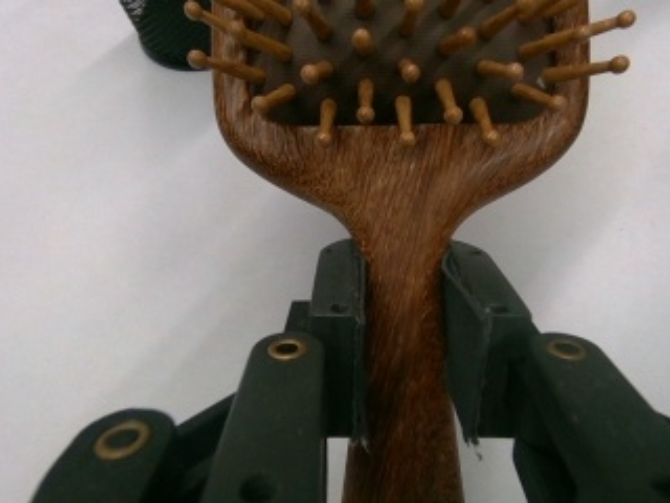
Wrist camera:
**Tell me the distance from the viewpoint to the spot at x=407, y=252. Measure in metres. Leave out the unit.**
0.084

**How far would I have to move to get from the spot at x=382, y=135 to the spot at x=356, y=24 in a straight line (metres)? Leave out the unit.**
0.021

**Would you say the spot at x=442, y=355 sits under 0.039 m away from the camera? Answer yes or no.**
No.

